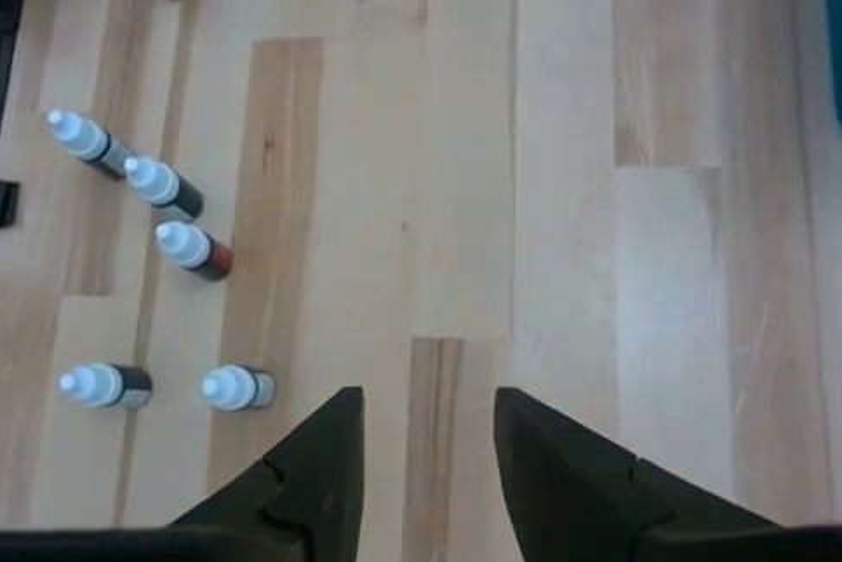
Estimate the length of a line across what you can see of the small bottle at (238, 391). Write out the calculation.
True size ≈ 1.7 cm
Endpoints: (238, 366), (238, 409)
Size in the image = 409 - 366 = 43 px
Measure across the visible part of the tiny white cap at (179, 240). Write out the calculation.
True size ≈ 2.3 cm
Endpoints: (157, 226), (205, 258)
Size in the image = sqrt((205 - 157)^2 + (258 - 226)^2) = 58 px
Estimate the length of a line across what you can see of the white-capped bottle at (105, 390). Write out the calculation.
True size ≈ 1.8 cm
Endpoints: (105, 407), (106, 365)
Size in the image = sqrt((106 - 105)^2 + (407 - 365)^2) = 42 px
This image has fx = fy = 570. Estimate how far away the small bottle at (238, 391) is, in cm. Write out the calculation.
Depth = focal length * true size / size in the image = 570 * 1.7 / 43 = 22.5 cm
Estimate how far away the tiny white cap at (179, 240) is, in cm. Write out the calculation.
Depth = focal length * true size / size in the image = 570 * 2.3 / 58 = 22.6 cm
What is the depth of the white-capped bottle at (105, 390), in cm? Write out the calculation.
Depth = focal length * true size / size in the image = 570 * 1.8 / 42 = 24.4 cm
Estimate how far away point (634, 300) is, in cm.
24.1
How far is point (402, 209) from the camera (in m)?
0.264
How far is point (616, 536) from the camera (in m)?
0.063
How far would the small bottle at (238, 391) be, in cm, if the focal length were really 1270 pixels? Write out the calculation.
Depth = focal length * true size / size in the image = 1270 * 1.7 / 43 = 50.2 cm
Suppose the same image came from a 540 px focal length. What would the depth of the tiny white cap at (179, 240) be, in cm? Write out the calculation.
Depth = focal length * true size / size in the image = 540 * 2.3 / 58 = 21.4 cm
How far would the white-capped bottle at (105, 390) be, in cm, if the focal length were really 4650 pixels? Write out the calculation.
Depth = focal length * true size / size in the image = 4650 * 1.8 / 42 = 199.3 cm
